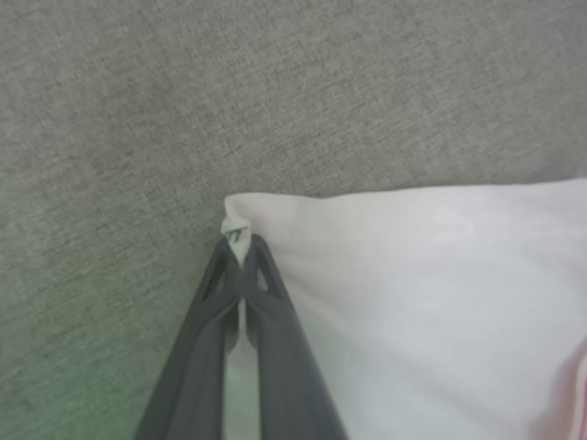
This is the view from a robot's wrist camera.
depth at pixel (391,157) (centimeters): 10.8
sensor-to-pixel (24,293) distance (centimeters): 8.4
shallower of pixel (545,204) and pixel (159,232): pixel (159,232)
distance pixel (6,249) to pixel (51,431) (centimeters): 5.1
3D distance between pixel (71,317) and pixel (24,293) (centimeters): 1.4
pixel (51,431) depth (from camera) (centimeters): 8.5
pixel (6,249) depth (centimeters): 8.3
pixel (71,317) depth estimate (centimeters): 8.7
